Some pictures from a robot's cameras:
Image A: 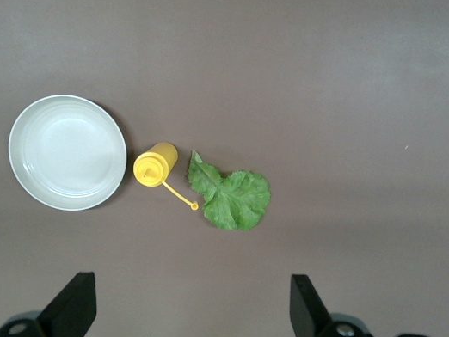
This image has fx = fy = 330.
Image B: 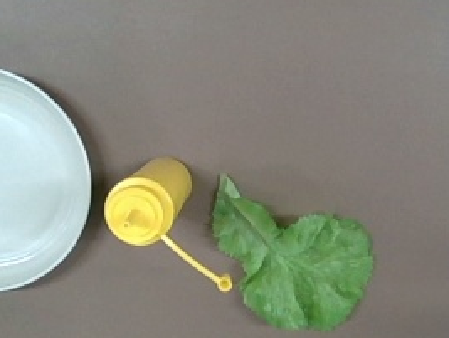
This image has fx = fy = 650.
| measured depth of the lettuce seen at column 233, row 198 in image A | 58 centimetres |
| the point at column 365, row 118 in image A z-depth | 58 centimetres |
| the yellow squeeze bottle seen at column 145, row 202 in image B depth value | 44 centimetres |
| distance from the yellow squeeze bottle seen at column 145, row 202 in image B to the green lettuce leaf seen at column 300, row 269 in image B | 19 centimetres |
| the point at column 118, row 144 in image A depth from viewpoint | 56 centimetres |
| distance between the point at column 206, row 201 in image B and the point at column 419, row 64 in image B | 22 centimetres |
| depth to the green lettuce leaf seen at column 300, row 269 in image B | 57 centimetres |
